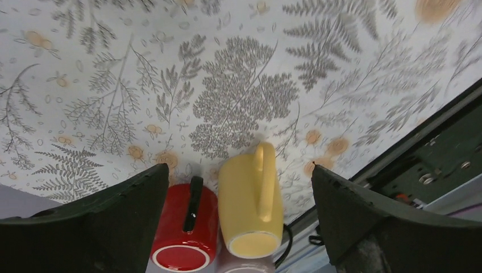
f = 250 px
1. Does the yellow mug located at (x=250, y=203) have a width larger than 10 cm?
nope
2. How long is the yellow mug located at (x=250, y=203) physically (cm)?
12.0 cm
